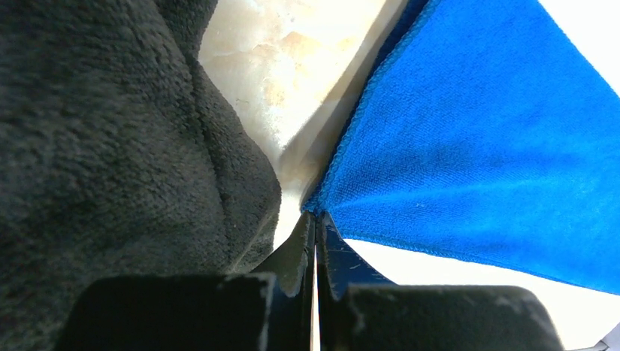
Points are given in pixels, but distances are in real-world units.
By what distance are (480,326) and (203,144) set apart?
7.3 centimetres

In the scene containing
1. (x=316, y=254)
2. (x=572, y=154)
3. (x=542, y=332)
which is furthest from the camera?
(x=572, y=154)

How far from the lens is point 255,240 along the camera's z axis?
12.9cm

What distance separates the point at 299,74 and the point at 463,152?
0.339 feet

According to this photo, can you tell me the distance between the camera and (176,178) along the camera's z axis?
72 mm

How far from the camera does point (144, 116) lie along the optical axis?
0.062m

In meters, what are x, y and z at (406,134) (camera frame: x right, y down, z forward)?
(0.048, -0.021, 0.161)

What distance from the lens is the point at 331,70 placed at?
0.136m

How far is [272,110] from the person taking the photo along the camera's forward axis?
0.136m

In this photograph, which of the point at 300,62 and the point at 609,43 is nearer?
the point at 300,62

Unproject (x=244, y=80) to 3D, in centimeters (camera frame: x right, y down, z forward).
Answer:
(-2.5, -3.7, 12.6)

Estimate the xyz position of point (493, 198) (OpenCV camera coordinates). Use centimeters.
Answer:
(11.6, 1.4, 20.2)

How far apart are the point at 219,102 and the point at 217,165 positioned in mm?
18

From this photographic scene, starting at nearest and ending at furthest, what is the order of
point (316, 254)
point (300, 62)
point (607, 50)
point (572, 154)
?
1. point (316, 254)
2. point (300, 62)
3. point (607, 50)
4. point (572, 154)

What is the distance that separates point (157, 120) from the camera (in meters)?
0.066

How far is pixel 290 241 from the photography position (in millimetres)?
108

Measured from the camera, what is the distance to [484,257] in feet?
0.735

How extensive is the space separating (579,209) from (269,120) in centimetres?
26.0

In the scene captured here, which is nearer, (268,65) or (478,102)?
(268,65)

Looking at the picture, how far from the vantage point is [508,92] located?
17.3 cm

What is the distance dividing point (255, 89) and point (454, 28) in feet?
0.312
